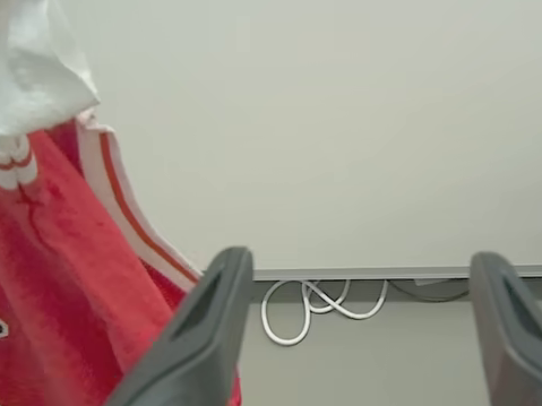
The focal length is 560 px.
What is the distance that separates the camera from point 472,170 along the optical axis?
686 mm

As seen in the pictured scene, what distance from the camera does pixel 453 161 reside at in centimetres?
68.7

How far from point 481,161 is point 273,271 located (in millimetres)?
351

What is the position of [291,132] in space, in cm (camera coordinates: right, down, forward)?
(2.7, -9.0, 72.7)

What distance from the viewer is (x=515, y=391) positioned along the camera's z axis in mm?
73

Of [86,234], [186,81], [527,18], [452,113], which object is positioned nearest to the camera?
[86,234]

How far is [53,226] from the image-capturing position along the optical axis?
163 millimetres

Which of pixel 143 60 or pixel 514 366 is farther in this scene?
pixel 143 60

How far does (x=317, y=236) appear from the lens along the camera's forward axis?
31.34 inches

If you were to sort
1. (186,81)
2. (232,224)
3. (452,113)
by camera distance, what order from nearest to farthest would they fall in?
(452,113) → (186,81) → (232,224)

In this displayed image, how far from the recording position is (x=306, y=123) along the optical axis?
71.5 centimetres

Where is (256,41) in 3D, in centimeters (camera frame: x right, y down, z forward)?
(-1.6, -19.2, 68.2)

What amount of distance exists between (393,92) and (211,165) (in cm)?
26.9

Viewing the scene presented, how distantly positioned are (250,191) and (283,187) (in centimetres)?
4.8

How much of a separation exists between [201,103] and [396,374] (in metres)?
0.437

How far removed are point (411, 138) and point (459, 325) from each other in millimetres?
289

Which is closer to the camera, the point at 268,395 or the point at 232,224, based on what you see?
the point at 268,395

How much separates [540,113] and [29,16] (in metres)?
0.617

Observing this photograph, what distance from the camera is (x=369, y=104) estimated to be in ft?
2.234

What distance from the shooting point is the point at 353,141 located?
0.710 m

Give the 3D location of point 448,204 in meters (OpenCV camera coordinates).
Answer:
(0.236, 0.001, 0.717)

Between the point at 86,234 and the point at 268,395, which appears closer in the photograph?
the point at 86,234

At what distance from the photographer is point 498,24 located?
23.44 inches
